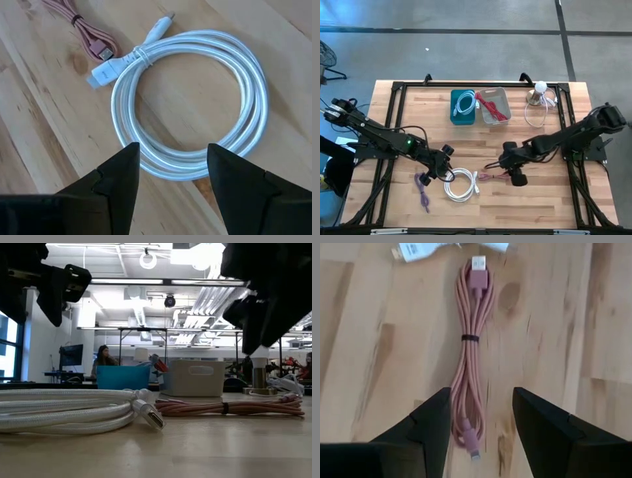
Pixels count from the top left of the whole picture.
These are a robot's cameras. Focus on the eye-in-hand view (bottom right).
Suppose you drive the end effector forward by 37 mm. Would you still come up short of the hank at (471, 352)?
yep
What is the lateral distance, with direction, from the gripper tips to the hank at (471, 352)? I need it in millimeters.
left by 6 mm
